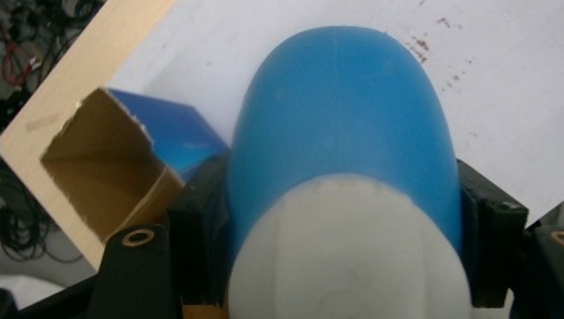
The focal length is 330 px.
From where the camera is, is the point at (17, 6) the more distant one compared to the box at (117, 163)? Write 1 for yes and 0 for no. 1
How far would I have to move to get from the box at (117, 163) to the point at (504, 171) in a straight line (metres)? They're about 0.45 m apart.
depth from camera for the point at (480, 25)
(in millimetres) The depth is 364 mm.
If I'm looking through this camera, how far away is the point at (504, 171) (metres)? 0.37 m from the camera.
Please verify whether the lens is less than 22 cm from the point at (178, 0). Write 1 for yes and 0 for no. 0
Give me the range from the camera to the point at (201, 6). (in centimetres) It's 44 cm away.
